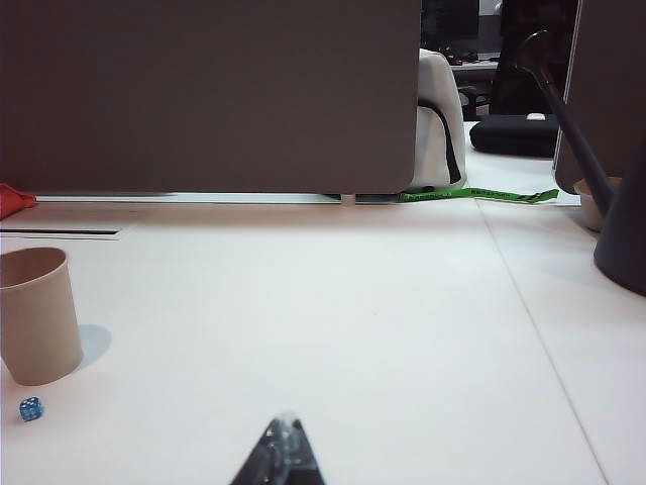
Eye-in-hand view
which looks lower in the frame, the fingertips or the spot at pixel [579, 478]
The spot at pixel [579, 478]
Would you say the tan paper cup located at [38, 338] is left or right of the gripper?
Left!
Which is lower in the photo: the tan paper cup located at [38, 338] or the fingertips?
The fingertips
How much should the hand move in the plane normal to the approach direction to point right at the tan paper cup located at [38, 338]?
Left: 21.7 cm and down: 16.6 cm
